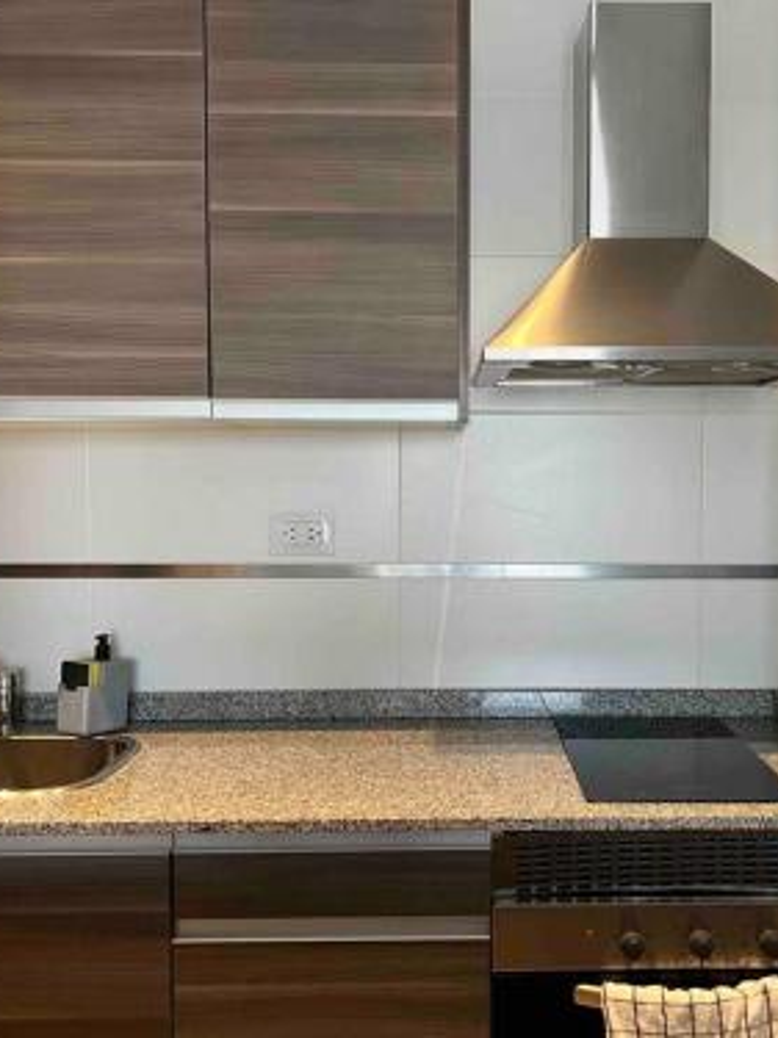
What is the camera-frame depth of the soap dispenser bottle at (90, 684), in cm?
198.6
